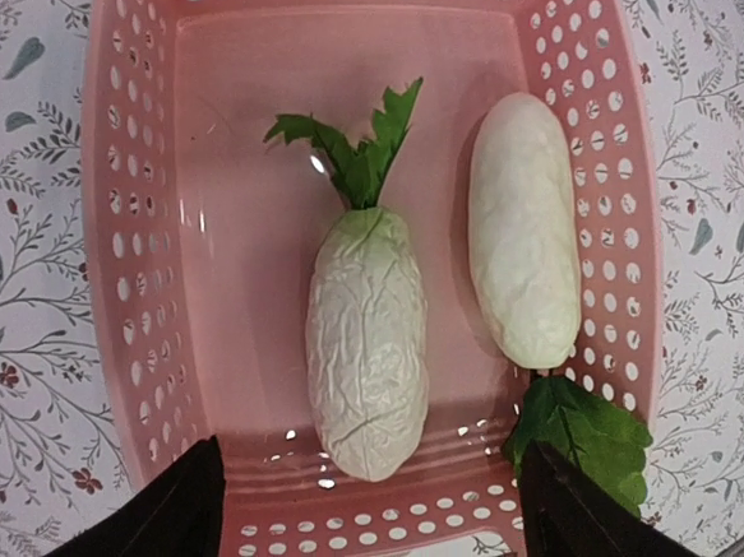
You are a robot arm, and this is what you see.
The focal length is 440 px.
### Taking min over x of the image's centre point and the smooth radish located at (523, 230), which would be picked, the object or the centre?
the centre

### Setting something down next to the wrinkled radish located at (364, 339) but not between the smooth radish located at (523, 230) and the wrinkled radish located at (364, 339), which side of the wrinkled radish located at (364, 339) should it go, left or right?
left

